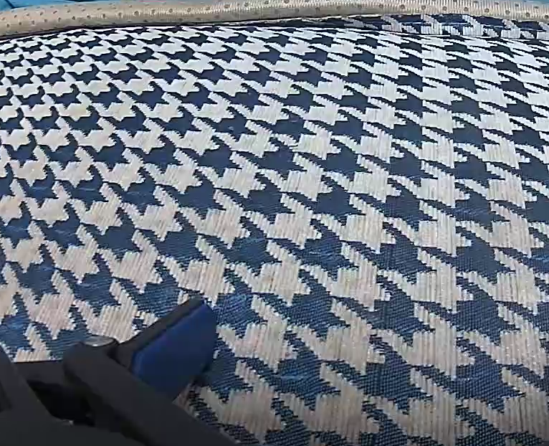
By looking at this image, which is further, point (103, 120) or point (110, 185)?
point (103, 120)

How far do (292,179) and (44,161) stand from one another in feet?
0.37

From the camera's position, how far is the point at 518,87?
22.9cm

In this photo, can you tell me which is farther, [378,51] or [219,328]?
[378,51]

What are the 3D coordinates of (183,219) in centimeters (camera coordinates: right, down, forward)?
(-3.3, -0.1, 18.9)

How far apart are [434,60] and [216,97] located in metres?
0.11

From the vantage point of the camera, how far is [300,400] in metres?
0.14

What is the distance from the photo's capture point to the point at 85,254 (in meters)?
0.18

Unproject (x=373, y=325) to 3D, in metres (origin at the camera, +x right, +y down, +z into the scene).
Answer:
(0.027, 0.030, 0.149)

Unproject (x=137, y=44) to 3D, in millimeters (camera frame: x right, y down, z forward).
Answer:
(-85, -102, 299)

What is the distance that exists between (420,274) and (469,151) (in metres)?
0.07

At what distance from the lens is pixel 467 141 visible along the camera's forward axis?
0.20 m

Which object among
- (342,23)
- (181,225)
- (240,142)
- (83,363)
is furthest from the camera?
(342,23)

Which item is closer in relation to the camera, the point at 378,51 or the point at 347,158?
the point at 347,158

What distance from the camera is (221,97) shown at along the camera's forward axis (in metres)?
0.24

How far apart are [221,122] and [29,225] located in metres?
0.09

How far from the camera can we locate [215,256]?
0.17 metres

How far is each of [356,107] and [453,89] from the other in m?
0.05

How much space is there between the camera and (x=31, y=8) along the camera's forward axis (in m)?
0.35

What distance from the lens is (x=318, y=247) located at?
0.17 m

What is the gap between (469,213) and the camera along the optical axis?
0.17 metres

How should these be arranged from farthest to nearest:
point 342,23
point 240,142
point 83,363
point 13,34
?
point 13,34 > point 342,23 > point 240,142 > point 83,363

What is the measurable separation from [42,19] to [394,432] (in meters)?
0.36
